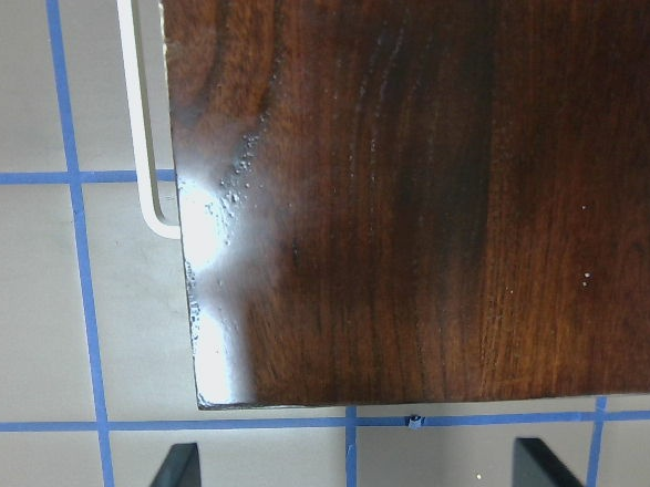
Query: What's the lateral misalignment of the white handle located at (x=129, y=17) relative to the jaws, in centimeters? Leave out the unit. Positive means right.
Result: -11.0
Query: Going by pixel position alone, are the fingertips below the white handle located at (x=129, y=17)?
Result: yes
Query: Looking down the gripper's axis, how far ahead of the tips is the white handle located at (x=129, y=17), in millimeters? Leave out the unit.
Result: 129
